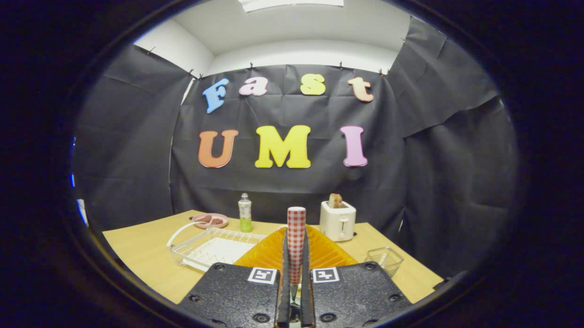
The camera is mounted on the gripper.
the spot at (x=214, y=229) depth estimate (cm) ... 47
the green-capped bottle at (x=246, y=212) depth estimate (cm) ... 63
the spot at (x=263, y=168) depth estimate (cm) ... 92
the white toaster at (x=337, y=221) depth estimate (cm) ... 53
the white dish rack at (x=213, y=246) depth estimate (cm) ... 40
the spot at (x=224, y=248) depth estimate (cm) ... 40
